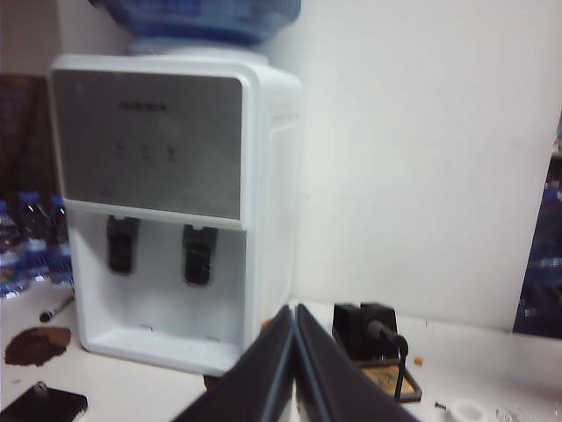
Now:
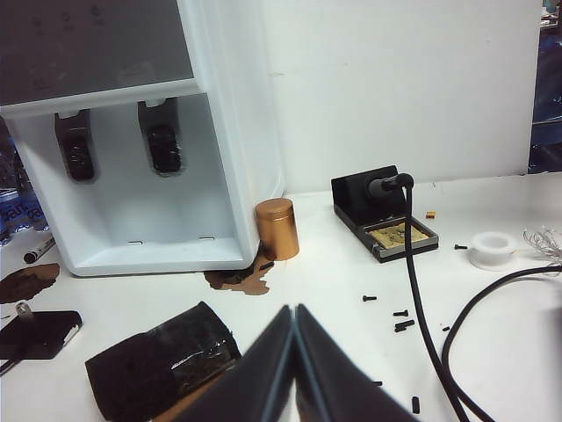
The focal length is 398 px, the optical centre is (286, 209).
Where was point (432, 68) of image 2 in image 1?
[440, 223]
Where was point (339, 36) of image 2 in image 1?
[364, 180]
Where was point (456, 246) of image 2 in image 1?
[436, 404]
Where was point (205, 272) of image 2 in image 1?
[205, 376]
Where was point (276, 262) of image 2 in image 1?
hidden
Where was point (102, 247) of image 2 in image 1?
[115, 326]
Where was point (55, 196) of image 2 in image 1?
[89, 277]
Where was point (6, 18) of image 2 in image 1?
[95, 136]
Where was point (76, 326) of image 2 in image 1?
[82, 411]
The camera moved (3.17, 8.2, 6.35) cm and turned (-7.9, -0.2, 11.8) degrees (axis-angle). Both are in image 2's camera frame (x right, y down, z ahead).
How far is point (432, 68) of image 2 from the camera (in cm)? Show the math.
Same point in image 1: (440, 223)
Lens distortion: small
With the camera's turn undone = (440, 223) rotated by (7.9, 0.2, -11.8) degrees = (437, 136)
Disparity in y = 136 − 68 = 68 px
Pixels from centre = 136 − 209 = -73 px
Depth = (focal length × move down − pixels from centre × move ahead) ÷ disparity = (398 × 8.2 − (-73) × 6.35) ÷ 68 = (3263.6 − (-463.55)) ÷ 68 = 3727.15 ÷ 68 = 54.8 cm
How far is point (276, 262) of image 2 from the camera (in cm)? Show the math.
Same point in image 1: hidden, so can't triangulate
Depth by eye ≈ 47.1 cm
